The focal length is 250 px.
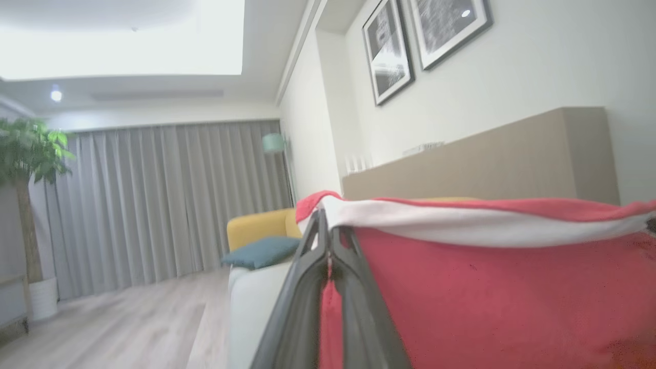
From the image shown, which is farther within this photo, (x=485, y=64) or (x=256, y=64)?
(x=256, y=64)

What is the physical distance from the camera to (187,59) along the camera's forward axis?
244.3cm

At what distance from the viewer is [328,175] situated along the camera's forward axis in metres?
2.274

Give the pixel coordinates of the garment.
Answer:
(487, 296)

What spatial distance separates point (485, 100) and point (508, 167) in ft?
1.540

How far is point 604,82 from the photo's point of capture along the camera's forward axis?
71.1cm

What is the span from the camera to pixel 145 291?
277.0 centimetres

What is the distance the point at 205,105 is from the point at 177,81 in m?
0.567

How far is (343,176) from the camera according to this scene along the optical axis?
2060mm

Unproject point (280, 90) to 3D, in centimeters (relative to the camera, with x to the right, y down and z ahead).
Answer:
(-64.3, -141.8, 337.9)

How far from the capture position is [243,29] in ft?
7.599

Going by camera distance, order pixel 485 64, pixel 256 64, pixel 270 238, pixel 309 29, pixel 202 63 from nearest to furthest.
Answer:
pixel 485 64, pixel 270 238, pixel 309 29, pixel 202 63, pixel 256 64

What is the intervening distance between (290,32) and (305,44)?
0.280 metres

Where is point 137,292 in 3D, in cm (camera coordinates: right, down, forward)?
(-219.0, 112.2, 278.7)

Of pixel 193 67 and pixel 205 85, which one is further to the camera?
pixel 205 85

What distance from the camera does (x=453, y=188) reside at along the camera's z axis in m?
1.015

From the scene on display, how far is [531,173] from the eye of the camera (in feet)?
2.418

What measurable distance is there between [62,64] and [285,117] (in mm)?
2297
